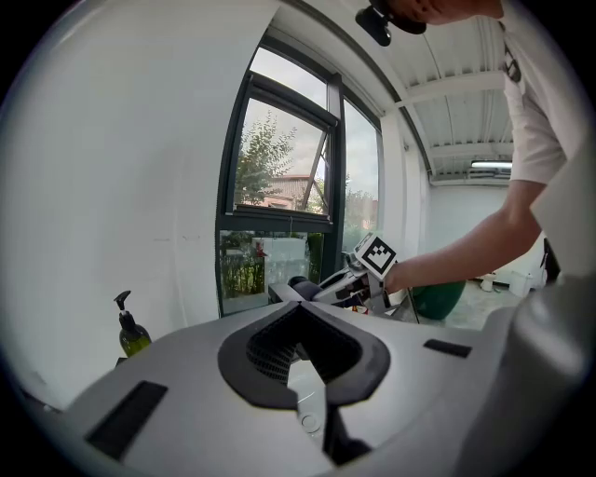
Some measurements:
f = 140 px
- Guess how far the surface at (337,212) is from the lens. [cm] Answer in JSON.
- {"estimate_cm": 94.9}
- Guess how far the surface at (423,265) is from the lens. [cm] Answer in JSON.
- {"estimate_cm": 22.1}
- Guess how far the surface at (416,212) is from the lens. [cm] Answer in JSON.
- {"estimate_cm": 187.6}
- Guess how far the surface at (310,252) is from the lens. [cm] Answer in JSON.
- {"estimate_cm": 108.2}
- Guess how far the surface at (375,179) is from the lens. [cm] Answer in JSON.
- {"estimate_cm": 161.4}
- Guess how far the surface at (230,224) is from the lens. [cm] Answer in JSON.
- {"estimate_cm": 58.9}
